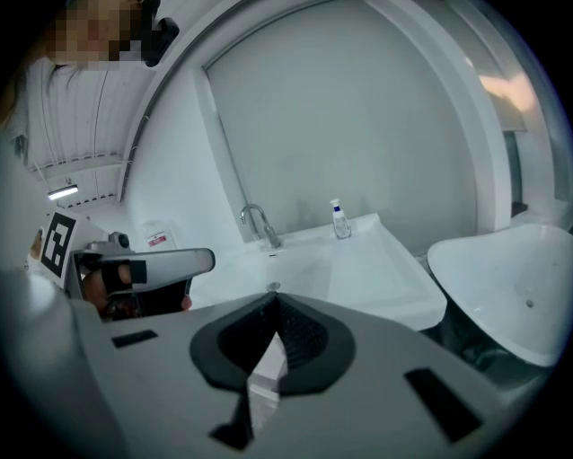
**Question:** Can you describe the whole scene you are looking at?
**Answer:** You are facing a white washbasin with a curved metal faucet and a pump bottle on its rim, with a large grey panel in a white frame behind it. Another white basin or tub is on the right. On the left, a person's hand is at a second gripper device with a black-and-white marker on it.

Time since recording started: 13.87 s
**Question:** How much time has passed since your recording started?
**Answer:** 13.87 s

**Question:** From the camera's point of view, how much farther is the spot at (279, 154) than the spot at (345, 285)? Reply in plain English.
**Answer:** About 46.6 centimetres.

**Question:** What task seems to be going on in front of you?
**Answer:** Someone seems to be working at a washbasin with hand-held grippers, though the exact job isn't clear.

